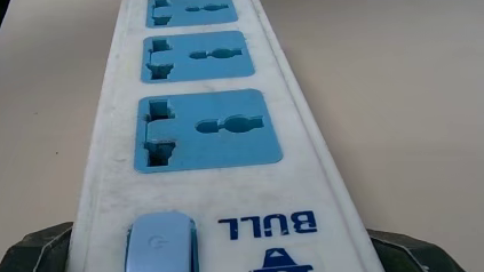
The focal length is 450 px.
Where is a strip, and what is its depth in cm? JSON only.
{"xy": [208, 150], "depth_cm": 9.8}
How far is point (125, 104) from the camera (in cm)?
11.6
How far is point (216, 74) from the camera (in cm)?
12.6
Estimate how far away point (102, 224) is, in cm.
8.1
